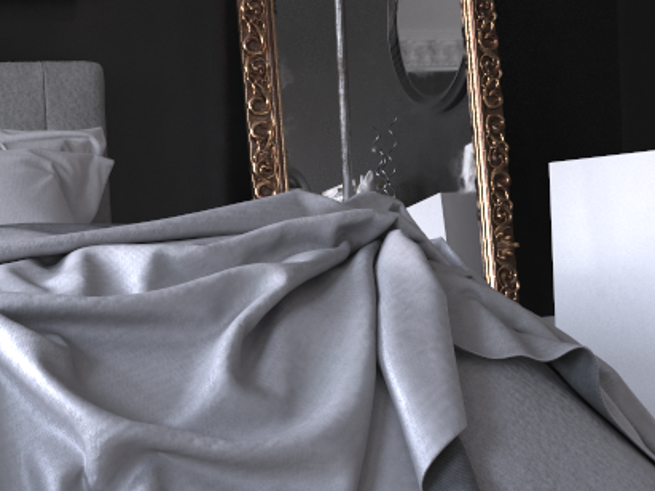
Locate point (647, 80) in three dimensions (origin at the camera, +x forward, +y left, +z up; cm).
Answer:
(543, -118, 61)

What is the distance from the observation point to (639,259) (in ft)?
14.5

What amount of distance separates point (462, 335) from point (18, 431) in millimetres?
732

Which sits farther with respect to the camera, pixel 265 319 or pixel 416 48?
pixel 416 48

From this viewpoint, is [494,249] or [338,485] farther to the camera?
[494,249]

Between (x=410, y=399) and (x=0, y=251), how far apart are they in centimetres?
71

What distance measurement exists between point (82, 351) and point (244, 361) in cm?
24

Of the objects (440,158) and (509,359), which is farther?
(440,158)

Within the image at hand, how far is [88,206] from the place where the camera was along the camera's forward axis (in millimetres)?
4242

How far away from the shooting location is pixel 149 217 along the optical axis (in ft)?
15.9

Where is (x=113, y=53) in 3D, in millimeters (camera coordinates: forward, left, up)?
(4807, 728, 655)

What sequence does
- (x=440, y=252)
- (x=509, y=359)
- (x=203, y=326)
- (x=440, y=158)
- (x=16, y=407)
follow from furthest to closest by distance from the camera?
(x=440, y=158) → (x=440, y=252) → (x=509, y=359) → (x=203, y=326) → (x=16, y=407)

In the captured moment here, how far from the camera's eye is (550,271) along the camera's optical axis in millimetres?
5470

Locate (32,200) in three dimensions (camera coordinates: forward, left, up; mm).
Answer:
(3950, 833, 130)

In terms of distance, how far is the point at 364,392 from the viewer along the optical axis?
6.71 ft

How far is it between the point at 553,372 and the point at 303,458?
1.88 feet

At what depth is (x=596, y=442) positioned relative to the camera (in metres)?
2.22

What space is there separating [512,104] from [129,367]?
3581 mm

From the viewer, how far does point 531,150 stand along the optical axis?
214 inches

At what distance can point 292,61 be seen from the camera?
4954mm

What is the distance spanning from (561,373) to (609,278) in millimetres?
2296

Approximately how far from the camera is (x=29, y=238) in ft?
7.89

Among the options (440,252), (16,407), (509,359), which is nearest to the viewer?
(16,407)
